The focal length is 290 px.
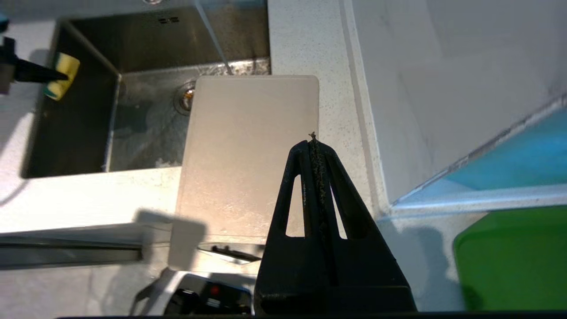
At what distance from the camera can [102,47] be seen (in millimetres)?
814

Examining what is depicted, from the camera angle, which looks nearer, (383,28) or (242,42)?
(383,28)

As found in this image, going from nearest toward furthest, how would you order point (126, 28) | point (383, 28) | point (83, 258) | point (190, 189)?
point (383, 28) → point (190, 189) → point (126, 28) → point (83, 258)

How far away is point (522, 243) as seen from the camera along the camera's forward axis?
452 mm

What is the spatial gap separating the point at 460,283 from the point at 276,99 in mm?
449

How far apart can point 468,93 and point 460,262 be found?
0.333m

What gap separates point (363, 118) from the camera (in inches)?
19.87

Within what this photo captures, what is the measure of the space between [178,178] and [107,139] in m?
0.454

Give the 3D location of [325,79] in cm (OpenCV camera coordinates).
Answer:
(8.4, -16.7, 58.1)

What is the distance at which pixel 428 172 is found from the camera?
0.303 m

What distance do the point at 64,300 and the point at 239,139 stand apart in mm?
1452

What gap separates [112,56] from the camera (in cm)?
84.2

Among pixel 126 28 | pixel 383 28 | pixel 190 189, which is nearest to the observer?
pixel 383 28

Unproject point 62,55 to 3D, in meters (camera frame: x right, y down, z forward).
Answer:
(-0.537, -0.257, 0.688)

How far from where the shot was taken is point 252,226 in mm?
497

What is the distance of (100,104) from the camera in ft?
2.762

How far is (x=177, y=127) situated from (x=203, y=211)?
38.7 cm

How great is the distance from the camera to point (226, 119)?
57.1cm

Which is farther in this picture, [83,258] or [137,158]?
[83,258]

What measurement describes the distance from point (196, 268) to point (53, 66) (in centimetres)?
64.0

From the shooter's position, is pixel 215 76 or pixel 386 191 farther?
pixel 215 76

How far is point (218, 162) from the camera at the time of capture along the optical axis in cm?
54.3

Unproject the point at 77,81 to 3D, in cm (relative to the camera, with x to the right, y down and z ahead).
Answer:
(-56.5, -21.7, 77.7)
